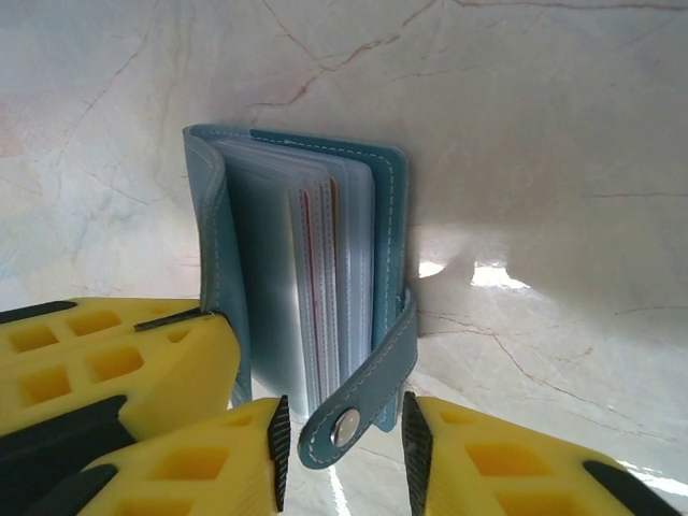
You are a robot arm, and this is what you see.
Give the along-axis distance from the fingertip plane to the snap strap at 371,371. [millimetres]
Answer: 15mm
